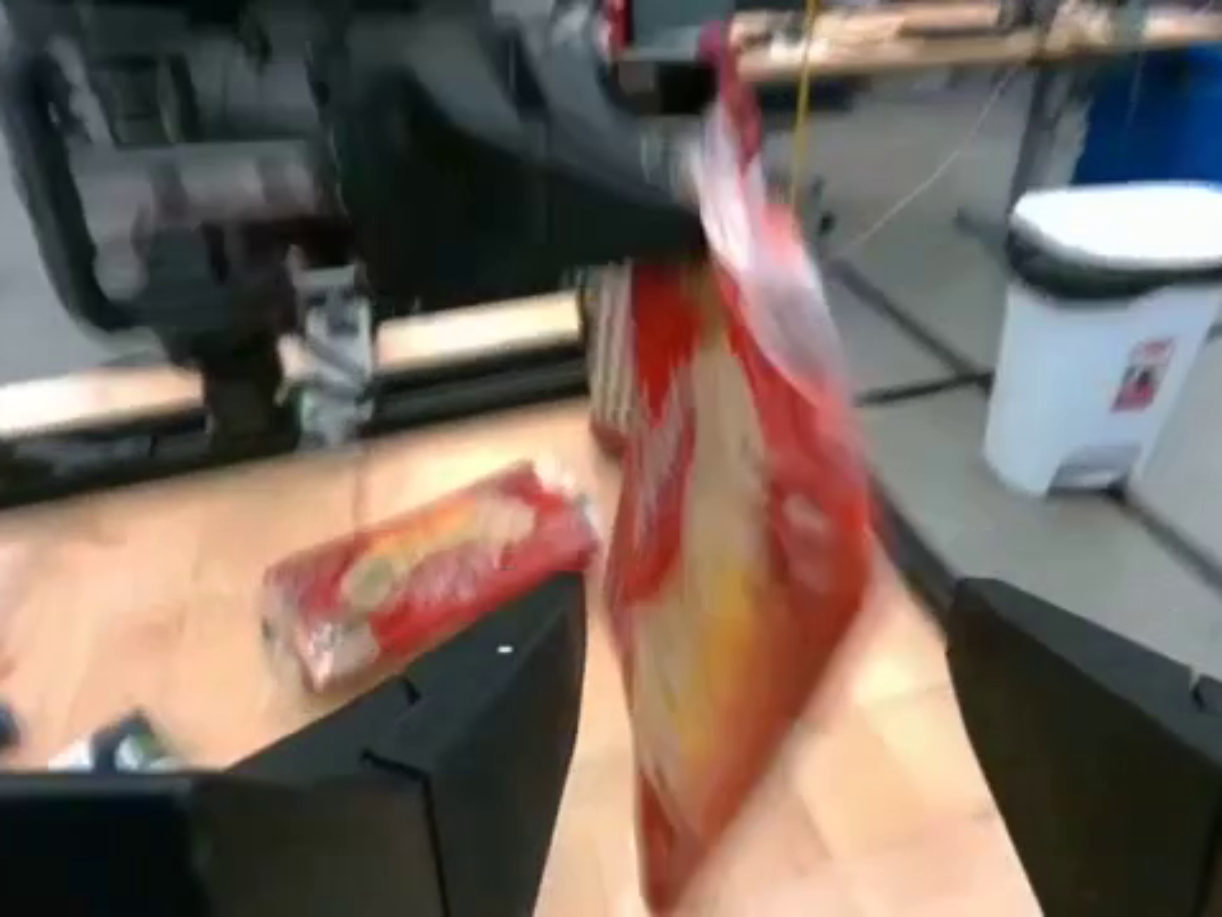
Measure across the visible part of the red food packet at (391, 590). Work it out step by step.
True size: about 18.2 cm
Edges: (268, 640), (584, 512)
Size in the image = sqrt((584 - 268)^2 + (640 - 512)^2) = 341 px
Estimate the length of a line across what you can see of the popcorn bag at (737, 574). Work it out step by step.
True size: about 11.4 cm
Edges: (717, 846), (767, 198)
Size in the image = sqrt((767 - 717)^2 + (846 - 198)^2) = 650 px
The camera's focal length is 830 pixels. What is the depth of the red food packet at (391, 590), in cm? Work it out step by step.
Distance from the camera = focal length * true size / size in the image = 830 * 18.2 / 341 = 44.3 cm
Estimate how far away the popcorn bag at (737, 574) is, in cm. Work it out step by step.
Distance from the camera = focal length * true size / size in the image = 830 * 11.4 / 650 = 14.6 cm
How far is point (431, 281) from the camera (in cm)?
18.4
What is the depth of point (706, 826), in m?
0.144
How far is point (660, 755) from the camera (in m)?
0.155
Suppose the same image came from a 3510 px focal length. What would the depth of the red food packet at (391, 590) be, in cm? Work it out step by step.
Distance from the camera = focal length * true size / size in the image = 3510 * 18.2 / 341 = 187.3 cm
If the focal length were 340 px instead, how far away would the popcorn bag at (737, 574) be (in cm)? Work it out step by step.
Distance from the camera = focal length * true size / size in the image = 340 * 11.4 / 650 = 6.0 cm
